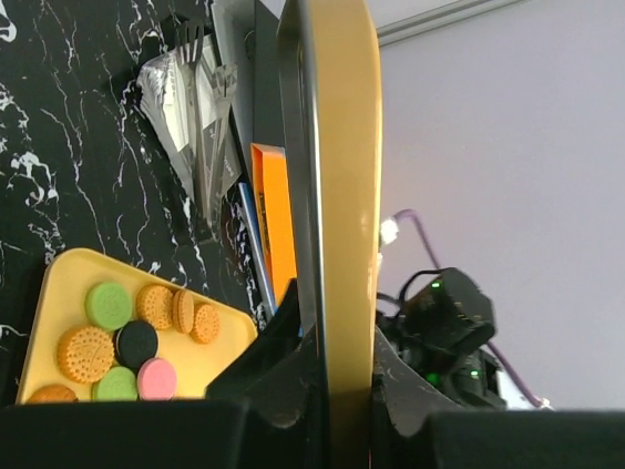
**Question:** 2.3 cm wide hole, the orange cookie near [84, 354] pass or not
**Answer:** No.

